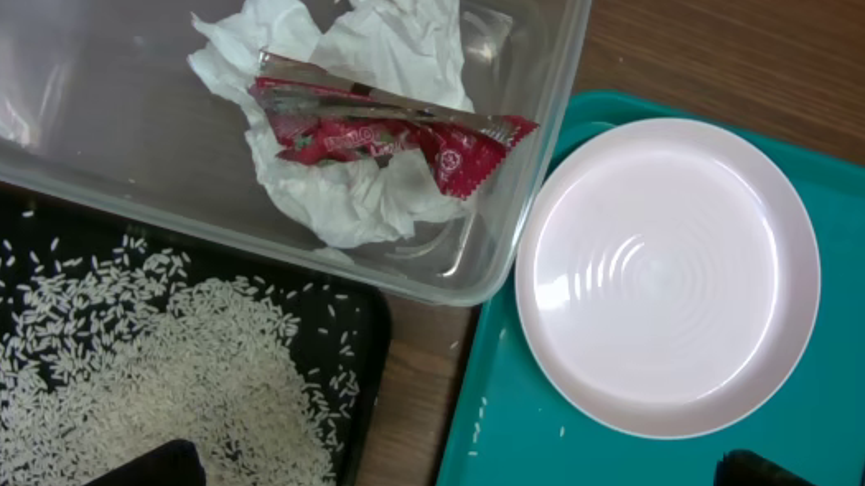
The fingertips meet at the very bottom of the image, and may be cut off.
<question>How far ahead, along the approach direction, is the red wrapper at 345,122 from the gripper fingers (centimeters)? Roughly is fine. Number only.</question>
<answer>19</answer>
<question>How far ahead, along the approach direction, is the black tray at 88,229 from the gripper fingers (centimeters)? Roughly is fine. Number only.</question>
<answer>21</answer>
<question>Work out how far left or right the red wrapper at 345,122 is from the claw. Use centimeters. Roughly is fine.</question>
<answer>left 5</answer>
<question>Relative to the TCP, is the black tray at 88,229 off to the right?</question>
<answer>Nope</answer>
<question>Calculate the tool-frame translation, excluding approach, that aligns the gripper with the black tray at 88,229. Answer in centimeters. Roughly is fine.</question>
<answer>left 21; down 3</answer>
